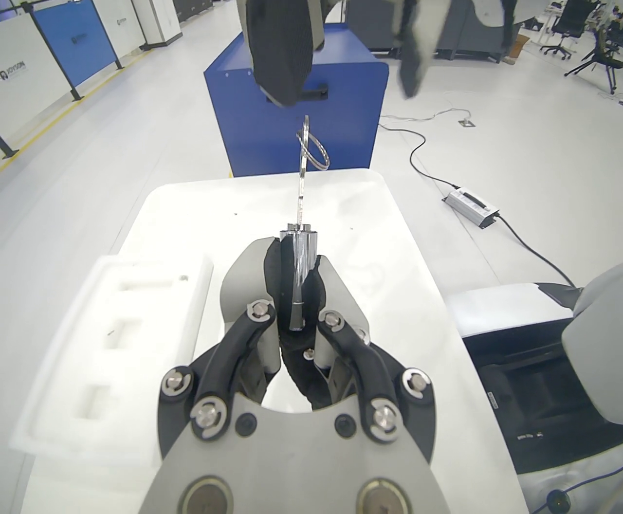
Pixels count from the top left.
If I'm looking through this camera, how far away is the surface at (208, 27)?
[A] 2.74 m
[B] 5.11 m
B
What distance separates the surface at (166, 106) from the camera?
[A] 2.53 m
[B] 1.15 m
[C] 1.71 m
A
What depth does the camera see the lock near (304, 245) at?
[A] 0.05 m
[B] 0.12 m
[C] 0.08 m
B
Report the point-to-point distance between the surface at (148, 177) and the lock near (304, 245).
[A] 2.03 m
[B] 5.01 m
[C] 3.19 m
A
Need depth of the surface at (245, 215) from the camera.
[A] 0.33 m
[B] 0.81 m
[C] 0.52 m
C
